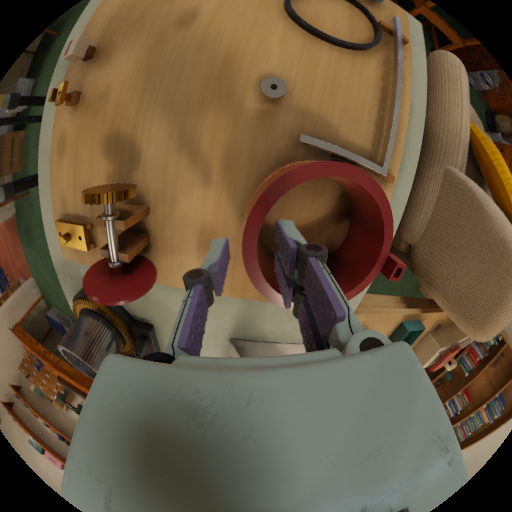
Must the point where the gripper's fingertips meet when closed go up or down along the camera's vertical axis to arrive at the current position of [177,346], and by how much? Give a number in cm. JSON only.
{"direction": "down", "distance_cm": 3.0}

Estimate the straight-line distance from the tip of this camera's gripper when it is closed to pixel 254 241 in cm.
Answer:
1.4

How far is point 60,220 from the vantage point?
168 millimetres

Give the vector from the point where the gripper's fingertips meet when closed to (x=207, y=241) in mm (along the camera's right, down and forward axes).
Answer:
(-53, -18, 78)

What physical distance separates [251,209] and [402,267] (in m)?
0.146

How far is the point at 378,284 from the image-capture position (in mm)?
1247

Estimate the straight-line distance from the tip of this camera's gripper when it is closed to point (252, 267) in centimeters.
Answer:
1.8

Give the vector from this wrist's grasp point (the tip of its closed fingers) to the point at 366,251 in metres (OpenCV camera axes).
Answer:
(0.114, -0.006, 0.036)

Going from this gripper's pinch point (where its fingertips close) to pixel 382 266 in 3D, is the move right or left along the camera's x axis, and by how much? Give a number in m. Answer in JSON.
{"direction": "right", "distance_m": 0.124}

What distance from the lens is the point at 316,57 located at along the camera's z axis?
0.109 meters

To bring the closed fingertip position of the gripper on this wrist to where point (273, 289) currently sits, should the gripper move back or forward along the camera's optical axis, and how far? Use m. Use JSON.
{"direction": "forward", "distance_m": 0.027}

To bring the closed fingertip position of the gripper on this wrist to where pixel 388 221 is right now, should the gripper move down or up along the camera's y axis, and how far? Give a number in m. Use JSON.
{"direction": "up", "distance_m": 0.031}

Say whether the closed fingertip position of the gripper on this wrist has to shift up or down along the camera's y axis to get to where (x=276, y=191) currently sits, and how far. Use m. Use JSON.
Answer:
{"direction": "up", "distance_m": 0.045}

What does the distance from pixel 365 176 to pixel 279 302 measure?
0.421 ft

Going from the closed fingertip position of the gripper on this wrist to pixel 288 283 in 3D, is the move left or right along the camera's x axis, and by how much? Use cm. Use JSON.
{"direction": "right", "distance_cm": 2.2}

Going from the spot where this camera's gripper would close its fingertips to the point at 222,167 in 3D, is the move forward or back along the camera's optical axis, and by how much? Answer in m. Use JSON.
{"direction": "forward", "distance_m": 0.040}

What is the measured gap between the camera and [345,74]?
0.117 m

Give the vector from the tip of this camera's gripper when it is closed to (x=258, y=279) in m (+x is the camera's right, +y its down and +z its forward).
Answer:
(0.004, 0.017, 0.022)

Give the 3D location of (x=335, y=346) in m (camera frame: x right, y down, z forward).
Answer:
(0.025, 0.029, 0.051)
